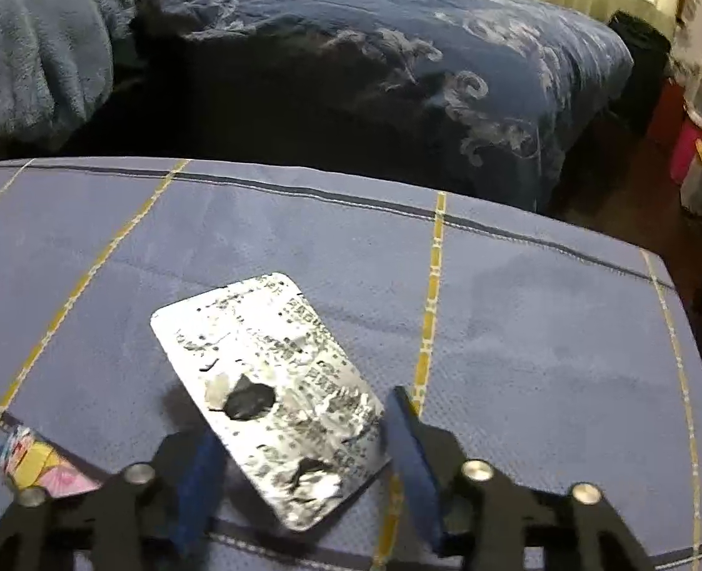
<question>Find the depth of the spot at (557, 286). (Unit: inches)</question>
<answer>It's 7.0 in away.</answer>
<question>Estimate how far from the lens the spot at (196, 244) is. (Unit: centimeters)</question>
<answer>About 17.3 cm from the camera.</answer>
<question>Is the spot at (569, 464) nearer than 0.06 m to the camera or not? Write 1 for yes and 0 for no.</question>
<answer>0</answer>
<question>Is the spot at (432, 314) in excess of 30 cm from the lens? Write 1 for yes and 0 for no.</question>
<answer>0</answer>
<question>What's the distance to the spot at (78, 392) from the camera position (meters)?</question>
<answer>I'd say 0.117 m.</answer>
